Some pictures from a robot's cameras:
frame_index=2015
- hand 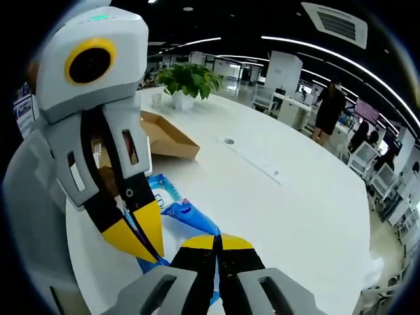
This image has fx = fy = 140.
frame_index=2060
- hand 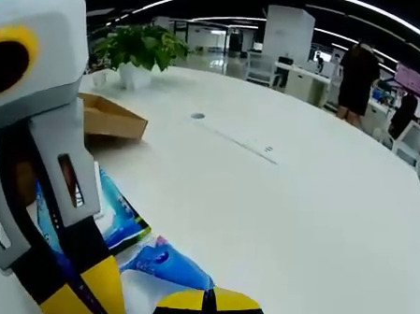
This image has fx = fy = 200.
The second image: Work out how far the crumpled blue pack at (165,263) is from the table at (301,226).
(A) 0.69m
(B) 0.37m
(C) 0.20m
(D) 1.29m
C
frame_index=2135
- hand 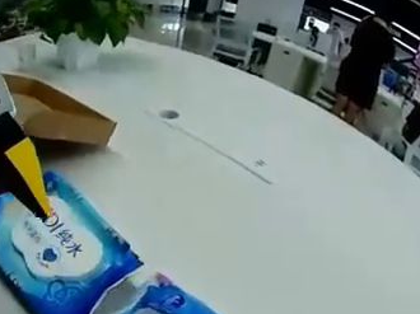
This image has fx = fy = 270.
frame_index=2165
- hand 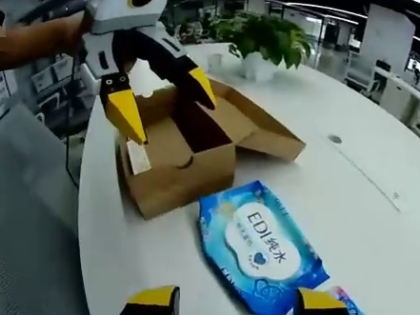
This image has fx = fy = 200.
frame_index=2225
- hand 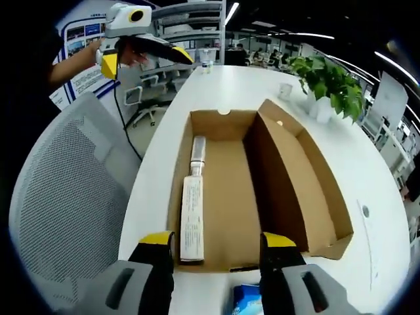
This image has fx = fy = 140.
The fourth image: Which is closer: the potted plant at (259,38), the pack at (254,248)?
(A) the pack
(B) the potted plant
A
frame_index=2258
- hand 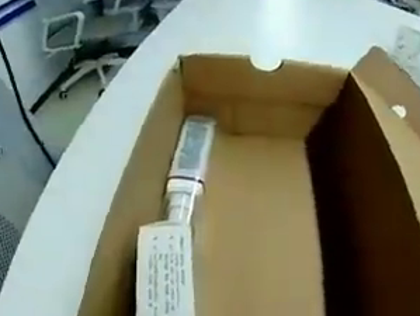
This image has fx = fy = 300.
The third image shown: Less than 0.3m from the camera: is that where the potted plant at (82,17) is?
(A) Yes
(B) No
B
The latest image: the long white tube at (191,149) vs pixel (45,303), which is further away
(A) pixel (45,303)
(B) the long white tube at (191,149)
B
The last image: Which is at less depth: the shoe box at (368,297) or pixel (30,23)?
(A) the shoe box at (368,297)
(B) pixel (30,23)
A
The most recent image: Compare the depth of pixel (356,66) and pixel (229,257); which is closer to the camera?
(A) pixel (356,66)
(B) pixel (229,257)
B
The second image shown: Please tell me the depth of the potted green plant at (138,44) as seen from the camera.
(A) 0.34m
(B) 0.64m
B
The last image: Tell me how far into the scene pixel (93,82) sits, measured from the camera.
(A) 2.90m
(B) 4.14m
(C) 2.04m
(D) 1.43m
C
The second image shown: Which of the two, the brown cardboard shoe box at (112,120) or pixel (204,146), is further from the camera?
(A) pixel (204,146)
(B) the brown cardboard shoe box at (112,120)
A
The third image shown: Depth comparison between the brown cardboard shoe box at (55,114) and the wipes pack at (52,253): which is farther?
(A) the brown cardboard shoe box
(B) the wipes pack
A
